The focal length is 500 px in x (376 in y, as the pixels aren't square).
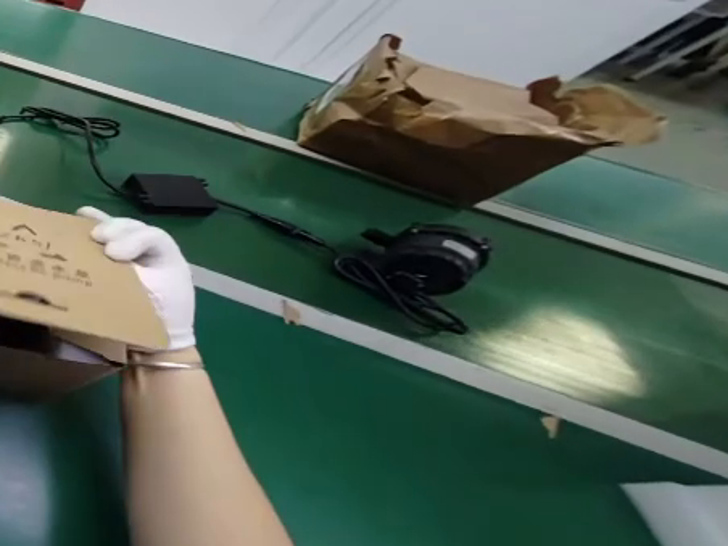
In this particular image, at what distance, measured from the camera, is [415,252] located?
80.6 cm

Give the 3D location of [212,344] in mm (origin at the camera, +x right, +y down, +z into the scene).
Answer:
(-103, 103, 601)

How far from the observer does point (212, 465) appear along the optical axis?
37.6 cm

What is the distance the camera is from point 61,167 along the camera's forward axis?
0.722 m

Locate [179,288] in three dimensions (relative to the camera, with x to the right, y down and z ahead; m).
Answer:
(-0.088, 0.021, 0.397)

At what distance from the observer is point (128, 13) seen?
5.248 ft

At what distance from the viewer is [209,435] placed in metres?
0.388

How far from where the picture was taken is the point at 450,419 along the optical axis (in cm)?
73.0

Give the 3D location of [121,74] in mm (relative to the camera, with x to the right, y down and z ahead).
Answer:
(-538, -856, 1706)

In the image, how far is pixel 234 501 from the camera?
37.0 cm

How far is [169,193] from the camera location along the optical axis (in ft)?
2.182

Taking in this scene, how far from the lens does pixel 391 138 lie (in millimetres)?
1055
